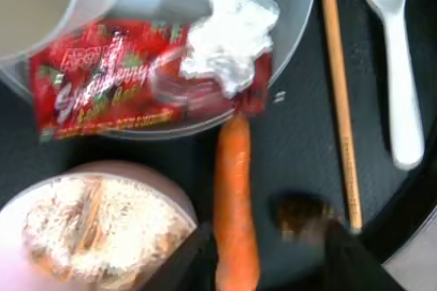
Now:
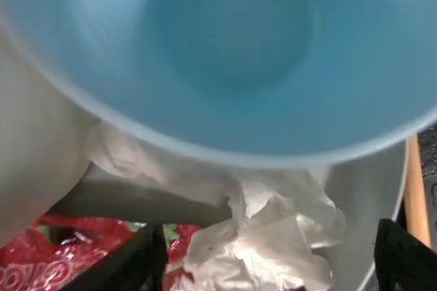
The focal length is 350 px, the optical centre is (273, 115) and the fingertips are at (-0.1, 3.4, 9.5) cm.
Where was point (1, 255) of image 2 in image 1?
[82, 42]
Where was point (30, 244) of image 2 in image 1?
[96, 36]
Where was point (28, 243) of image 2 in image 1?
[95, 35]
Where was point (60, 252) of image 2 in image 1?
[115, 39]
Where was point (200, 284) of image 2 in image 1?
[199, 53]
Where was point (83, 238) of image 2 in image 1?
[127, 31]
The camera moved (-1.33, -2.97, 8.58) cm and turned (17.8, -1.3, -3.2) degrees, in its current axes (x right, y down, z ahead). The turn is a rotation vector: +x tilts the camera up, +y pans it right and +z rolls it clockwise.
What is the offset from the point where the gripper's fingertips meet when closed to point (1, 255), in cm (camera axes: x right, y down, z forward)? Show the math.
Match in image 1: (82, 42)
Lens distortion: small
Corrected for the turn = (82, 42) rotated by (-17.8, 1.3, 3.2) degrees = (97, 142)
Parallax in y = 142 - 255 = -113 px
Pixels from centre = 142 - 115 = 27 px
Depth = (focal length × move down - pixels from centre × move ahead) / parallax = (350 × (-2.97) - 27 × 8.58) / (-113) = (-1039.5 - 231.66) / (-113) = -1271.16 / (-113) = 11.2 cm
Right of the camera = (x - centre x) × depth / focal length = (1 - 273) × 11.2 / 350 = -8.7 cm
Down from the camera = (y - centre y) × depth / focal length = (255 - 115) × 11.2 / 350 = 4.5 cm
From the fingertips = (right, down, depth) - fingertips = (-8.7, 4.5, 11.2) - (-0.1, 3.4, 9.5) = (-8.6, 1.1, 1.7) cm
If I closed now, would that point be between the fingertips? no
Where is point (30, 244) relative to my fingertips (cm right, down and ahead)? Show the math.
Match in image 1: (96, 36)
Lens distortion: small
Corrected for the turn = (96, 36) rotated by (-17.8, 1.3, 3.2) degrees = (112, 137)
Parallax in y = 137 - 244 = -107 px
Pixels from centre = 137 - 115 = 22 px
Depth = (focal length × move down - pixels from centre × move ahead) / parallax = (350 × (-2.97) - 22 × 8.58) / (-107) = (-1039.5 - 188.76) / (-107) = -1228.26 / (-107) = 11.5 cm
Right of the camera = (x - centre x) × depth / focal length = (30 - 273) × 11.5 / 350 = -8.0 cm
Down from the camera = (y - centre y) × depth / focal length = (244 - 115) × 11.5 / 350 = 4.2 cm
From the fingertips = (right, down, depth) - fingertips = (-8.0, 4.2, 11.5) - (-0.1, 3.4, 9.5) = (-7.9, 0.8, 2.0) cm
If I closed now, would that point be between the fingertips? no
